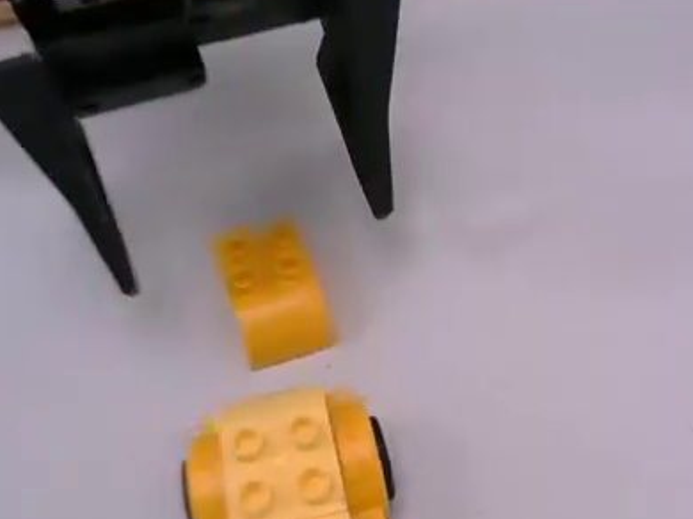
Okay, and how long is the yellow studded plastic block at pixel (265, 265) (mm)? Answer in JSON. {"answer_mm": 52}
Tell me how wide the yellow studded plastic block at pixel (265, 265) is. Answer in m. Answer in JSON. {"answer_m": 0.031}
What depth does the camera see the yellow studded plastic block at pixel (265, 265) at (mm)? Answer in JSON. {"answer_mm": 258}
